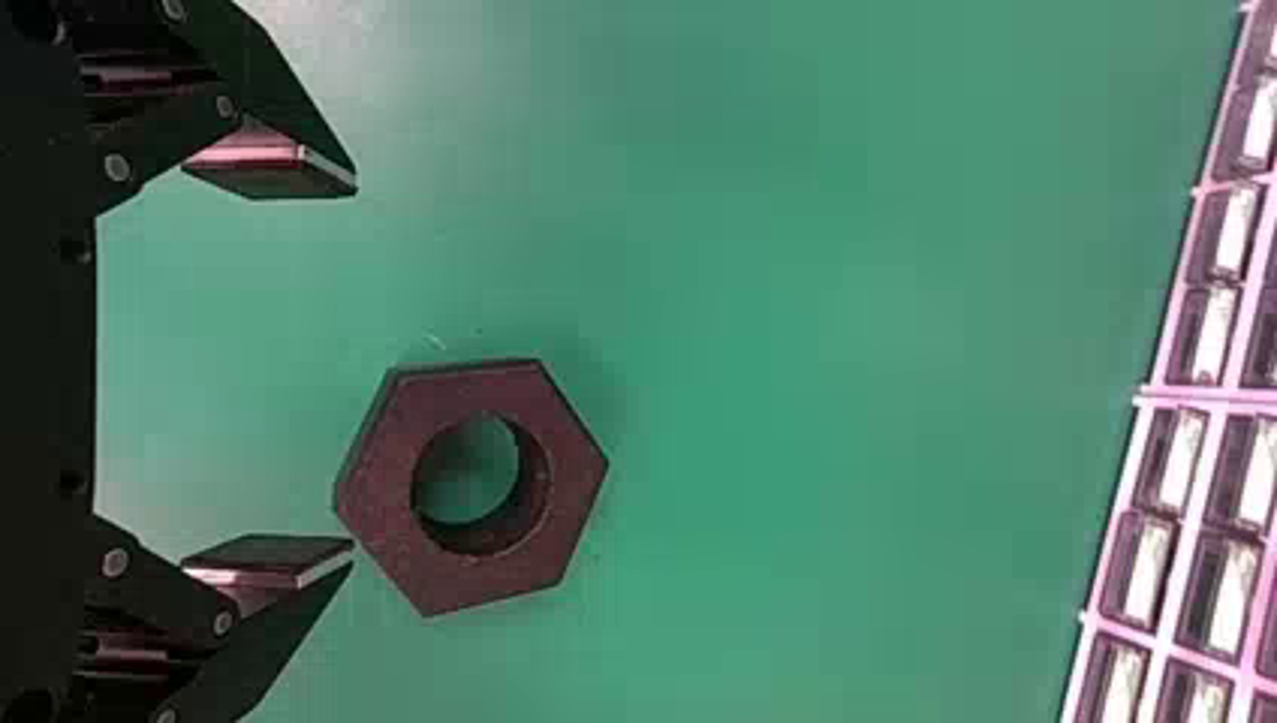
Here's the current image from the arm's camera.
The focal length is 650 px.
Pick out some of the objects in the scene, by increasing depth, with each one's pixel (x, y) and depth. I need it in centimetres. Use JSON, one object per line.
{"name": "dark brown hexagonal nut", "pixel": [528, 543], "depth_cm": 24.0}
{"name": "pink plastic grid tray", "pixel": [1179, 619], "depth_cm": 40.4}

